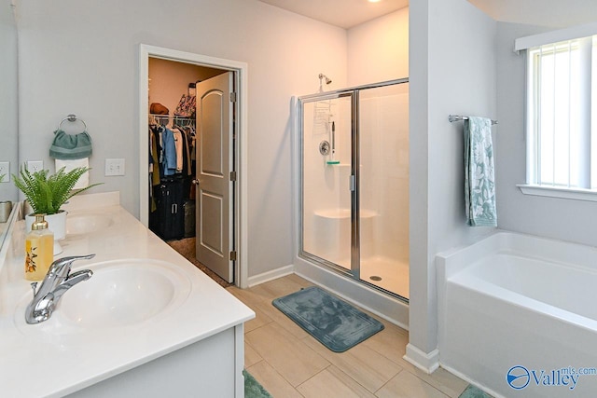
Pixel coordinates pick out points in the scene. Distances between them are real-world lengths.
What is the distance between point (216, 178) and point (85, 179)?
4.08 ft

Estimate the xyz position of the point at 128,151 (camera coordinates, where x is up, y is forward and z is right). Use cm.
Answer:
(35, 243, -125)

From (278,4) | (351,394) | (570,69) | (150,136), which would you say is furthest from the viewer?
(150,136)

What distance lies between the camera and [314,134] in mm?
3479

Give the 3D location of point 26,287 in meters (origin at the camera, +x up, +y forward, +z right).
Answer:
(-0.28, 1.05, -0.87)

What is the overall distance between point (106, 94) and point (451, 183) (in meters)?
2.41

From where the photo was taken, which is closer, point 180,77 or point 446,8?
point 446,8

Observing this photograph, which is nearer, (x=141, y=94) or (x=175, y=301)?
(x=175, y=301)

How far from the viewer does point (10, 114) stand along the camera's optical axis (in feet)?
5.64

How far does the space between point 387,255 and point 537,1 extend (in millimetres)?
2274

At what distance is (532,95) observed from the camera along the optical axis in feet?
7.57

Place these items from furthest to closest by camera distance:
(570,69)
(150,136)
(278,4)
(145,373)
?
(150,136) > (278,4) > (570,69) > (145,373)

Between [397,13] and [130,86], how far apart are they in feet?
8.38

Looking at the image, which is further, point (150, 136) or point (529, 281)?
point (150, 136)

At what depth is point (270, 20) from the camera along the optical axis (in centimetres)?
310

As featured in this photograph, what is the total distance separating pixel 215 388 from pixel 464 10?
2.51 metres

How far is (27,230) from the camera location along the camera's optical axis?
1.39 metres

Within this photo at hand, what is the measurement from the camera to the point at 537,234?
2.36 metres

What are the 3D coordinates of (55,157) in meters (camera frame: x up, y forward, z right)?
(0.26, 2.10, -1.55)

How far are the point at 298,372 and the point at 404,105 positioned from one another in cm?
236

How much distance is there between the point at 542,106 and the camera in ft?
7.45

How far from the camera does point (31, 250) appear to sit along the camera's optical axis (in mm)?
1065

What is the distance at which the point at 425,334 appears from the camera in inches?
77.9
